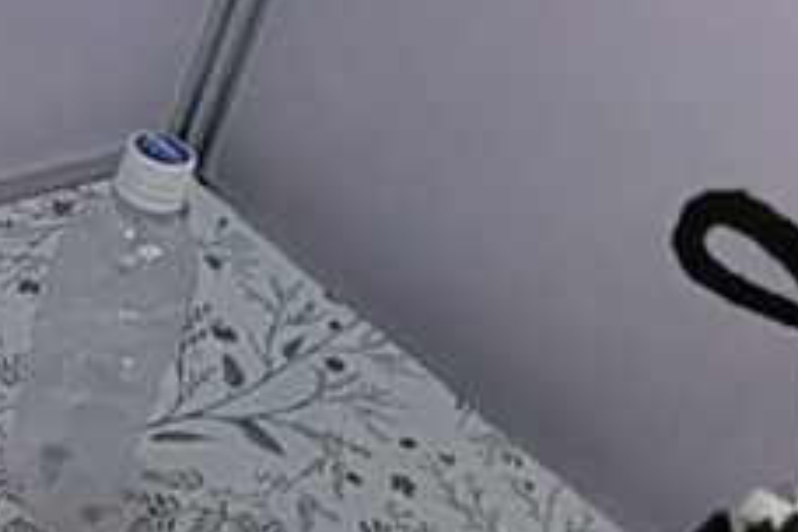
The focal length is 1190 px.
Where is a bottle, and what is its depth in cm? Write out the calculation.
Pixel: (120, 278)
Endpoints: (36, 311), (173, 354)
Size in the image = sqrt((173 - 36)**2 + (354 - 311)**2) = 144 px
Real size ~ 6.5 cm
Distance from the camera = focal length * real size / size in the image = 1190 * 6.5 / 144 = 53.7 cm
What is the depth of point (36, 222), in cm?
74.8
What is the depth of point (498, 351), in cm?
84.0
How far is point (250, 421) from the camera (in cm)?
67.7
